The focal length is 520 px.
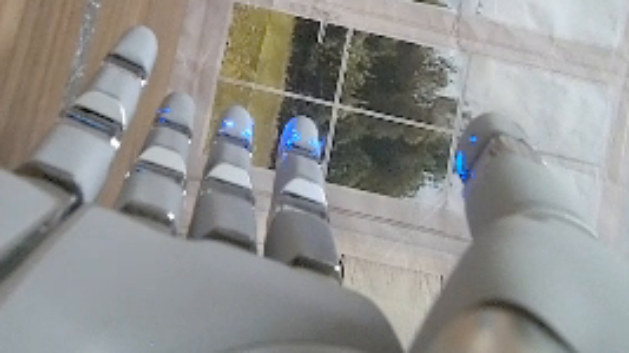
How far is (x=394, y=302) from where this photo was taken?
0.555 m

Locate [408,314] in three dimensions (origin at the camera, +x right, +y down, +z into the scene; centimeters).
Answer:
(9.3, 12.7, 55.7)

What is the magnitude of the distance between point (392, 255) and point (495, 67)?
0.215 metres

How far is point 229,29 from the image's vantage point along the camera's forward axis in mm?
534

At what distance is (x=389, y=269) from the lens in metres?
0.554

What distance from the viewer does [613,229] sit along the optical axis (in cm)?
58.2

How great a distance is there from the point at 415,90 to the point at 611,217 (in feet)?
0.785

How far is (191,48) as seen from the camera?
20.88 inches

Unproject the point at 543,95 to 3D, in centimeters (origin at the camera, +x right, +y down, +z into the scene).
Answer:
(24.0, -8.2, 57.0)

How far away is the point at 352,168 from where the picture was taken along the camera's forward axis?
54.9 centimetres

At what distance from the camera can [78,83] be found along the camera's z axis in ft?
0.902

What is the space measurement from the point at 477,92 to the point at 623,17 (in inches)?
7.09

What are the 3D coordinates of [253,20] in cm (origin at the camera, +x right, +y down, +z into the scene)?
(-6.6, -15.4, 53.7)

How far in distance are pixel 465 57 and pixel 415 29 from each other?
0.059m

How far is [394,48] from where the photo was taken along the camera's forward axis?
55.2cm

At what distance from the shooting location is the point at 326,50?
54.5cm
